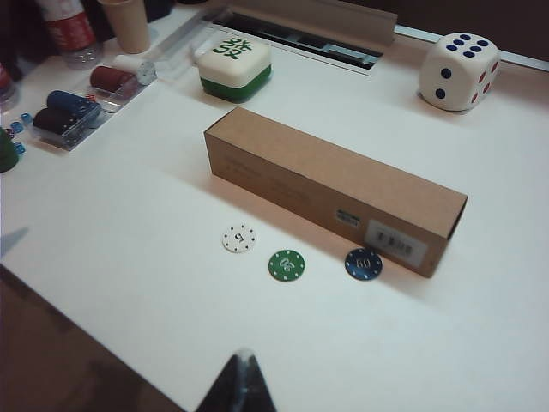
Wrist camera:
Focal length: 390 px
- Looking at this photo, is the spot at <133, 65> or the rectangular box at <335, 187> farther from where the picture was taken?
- The spot at <133, 65> is farther.
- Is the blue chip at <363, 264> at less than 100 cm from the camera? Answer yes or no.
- yes
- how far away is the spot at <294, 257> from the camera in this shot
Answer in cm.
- Close to 42.0 cm.
